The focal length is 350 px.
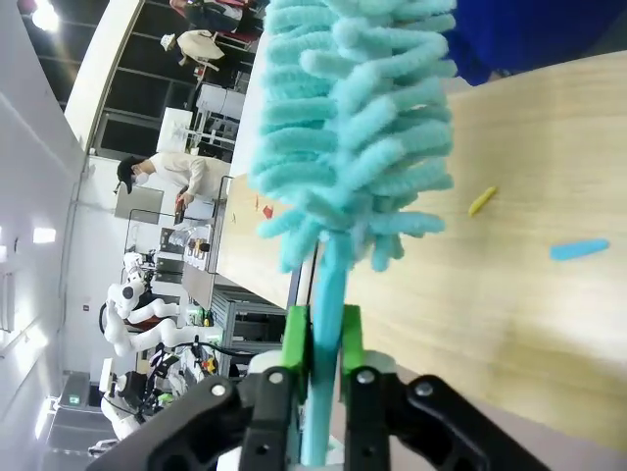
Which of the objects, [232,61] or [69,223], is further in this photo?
[69,223]

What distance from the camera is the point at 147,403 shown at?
662 mm

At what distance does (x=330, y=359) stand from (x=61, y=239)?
557.9 centimetres

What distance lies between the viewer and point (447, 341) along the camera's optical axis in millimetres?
205

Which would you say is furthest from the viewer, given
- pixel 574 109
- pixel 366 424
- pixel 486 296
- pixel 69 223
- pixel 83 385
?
pixel 83 385

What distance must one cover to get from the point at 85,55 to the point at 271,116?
209.89 inches

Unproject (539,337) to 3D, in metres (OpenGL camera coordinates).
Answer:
(0.116, -0.048, -0.151)

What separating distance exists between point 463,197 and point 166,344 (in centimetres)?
216.1

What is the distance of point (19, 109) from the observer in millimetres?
2116

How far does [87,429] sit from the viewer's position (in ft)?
12.45

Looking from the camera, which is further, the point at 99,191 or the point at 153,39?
the point at 99,191

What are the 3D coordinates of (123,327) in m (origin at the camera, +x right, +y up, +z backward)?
(-1.130, -0.509, -1.876)

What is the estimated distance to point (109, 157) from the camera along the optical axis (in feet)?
15.13

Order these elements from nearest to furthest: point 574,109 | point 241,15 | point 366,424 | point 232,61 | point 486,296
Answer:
point 366,424 → point 574,109 → point 486,296 → point 241,15 → point 232,61

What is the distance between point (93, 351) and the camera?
17.336ft

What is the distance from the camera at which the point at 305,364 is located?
0.378 feet

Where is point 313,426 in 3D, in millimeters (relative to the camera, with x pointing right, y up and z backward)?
(0, -73, -127)

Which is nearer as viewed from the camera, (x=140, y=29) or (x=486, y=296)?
(x=486, y=296)

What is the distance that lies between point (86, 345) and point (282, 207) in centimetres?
648.7

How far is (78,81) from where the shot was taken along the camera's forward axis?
12.290ft

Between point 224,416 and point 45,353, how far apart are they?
5.58 meters

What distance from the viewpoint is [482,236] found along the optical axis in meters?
0.19

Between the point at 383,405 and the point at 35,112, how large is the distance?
3.84 meters
